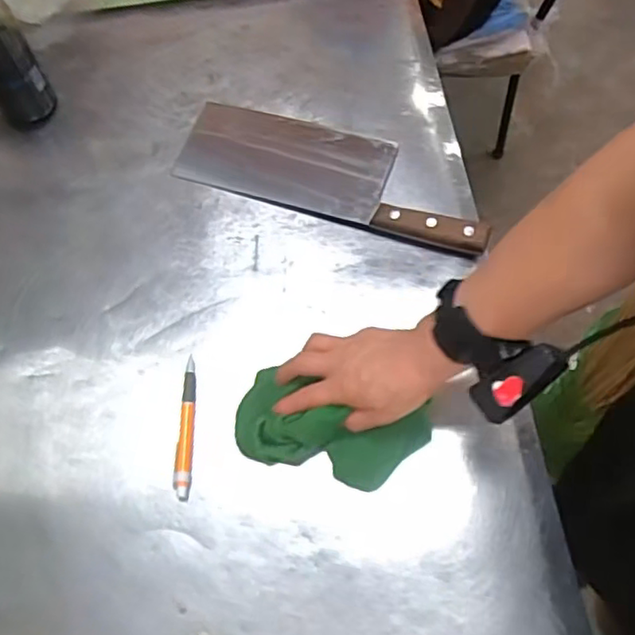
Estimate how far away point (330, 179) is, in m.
0.660
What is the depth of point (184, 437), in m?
0.566
